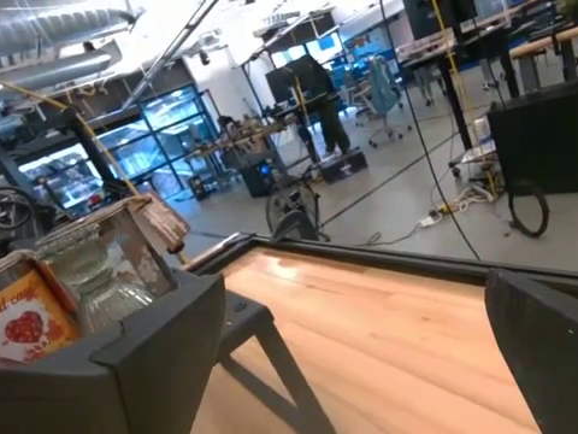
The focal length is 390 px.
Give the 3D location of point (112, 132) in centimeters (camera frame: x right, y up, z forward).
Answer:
(-213.2, 103.5, 493.7)

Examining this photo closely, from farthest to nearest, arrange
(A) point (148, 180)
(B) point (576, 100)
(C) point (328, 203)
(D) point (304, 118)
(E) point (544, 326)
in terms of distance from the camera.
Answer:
(A) point (148, 180)
(D) point (304, 118)
(C) point (328, 203)
(B) point (576, 100)
(E) point (544, 326)

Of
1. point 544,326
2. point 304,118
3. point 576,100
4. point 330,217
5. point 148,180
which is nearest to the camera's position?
point 544,326

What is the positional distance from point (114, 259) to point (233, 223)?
3.747m

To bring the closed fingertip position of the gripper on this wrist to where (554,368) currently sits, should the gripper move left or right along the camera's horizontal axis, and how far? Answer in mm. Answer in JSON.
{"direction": "right", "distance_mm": 34}

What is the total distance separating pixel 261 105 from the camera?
5032 millimetres

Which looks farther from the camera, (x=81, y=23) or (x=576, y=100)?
(x=81, y=23)

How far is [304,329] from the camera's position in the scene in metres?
0.469

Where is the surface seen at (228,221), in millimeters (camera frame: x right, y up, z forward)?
(-622, -45, 4157)

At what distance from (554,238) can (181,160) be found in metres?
4.334

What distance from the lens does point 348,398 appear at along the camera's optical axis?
13.39 inches

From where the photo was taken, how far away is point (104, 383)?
0.058m

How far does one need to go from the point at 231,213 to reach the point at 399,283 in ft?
12.950

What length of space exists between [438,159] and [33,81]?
177.67 inches

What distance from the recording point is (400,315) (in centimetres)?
41.3

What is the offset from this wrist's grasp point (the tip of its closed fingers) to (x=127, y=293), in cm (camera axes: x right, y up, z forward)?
(-12.4, -3.0, 15.3)

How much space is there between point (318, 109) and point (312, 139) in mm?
352

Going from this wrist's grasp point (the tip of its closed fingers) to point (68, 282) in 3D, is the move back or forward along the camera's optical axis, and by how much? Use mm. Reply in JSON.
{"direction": "forward", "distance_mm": 144}

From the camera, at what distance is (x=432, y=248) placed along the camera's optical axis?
2269 mm

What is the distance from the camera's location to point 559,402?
0.241ft

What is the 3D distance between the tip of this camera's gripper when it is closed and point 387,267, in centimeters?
42.5

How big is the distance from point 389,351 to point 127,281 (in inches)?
9.63

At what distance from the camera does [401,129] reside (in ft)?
15.926

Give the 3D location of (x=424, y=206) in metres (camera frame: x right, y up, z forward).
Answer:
(1.012, 0.076, 2.829)

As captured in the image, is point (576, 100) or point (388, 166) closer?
point (576, 100)

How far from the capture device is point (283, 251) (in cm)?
73.6

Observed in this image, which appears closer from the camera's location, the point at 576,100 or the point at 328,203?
the point at 576,100
